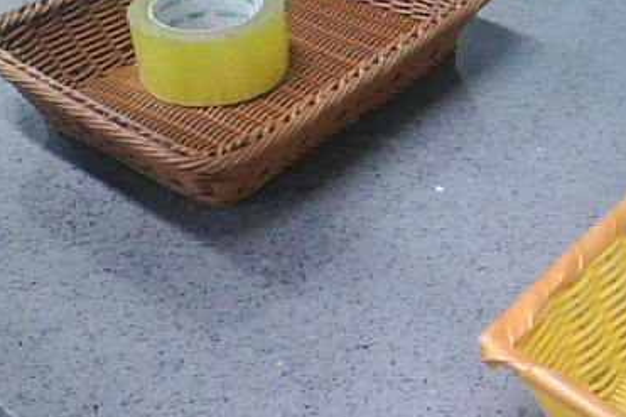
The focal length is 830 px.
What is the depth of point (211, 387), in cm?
42.3
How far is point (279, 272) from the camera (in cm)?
48.3
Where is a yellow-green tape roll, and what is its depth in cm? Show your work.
Location: (242, 56)
Edges: (136, 48), (285, 30)
Apparent size = sqrt((285 - 136)^2 + (48 - 30)^2) = 150 px
True size ≈ 10.4 cm
Depth = focal length * true size / apparent size = 830 * 10.4 / 150 = 57.5 cm
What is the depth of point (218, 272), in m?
0.48
